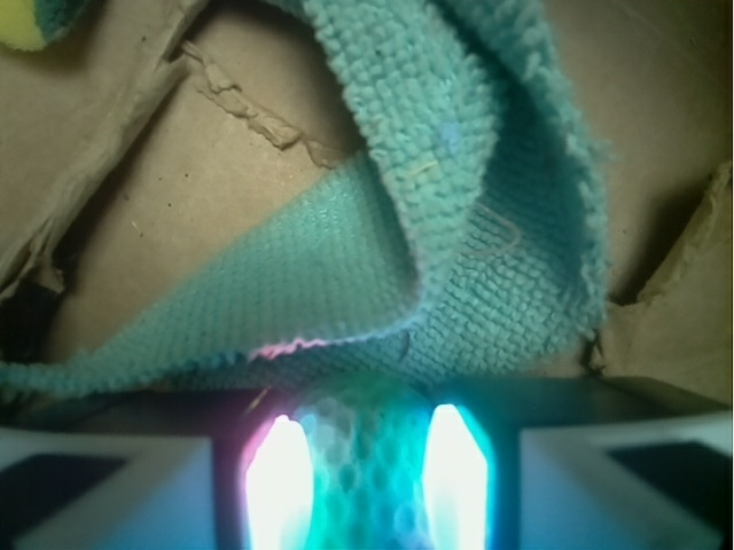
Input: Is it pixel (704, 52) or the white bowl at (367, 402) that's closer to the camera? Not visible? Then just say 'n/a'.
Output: n/a
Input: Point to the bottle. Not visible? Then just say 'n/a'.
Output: n/a
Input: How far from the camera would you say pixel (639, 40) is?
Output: 7.8 cm
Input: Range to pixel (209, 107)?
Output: 7.8 cm
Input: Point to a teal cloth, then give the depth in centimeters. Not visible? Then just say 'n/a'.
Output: (459, 196), 5.4 cm
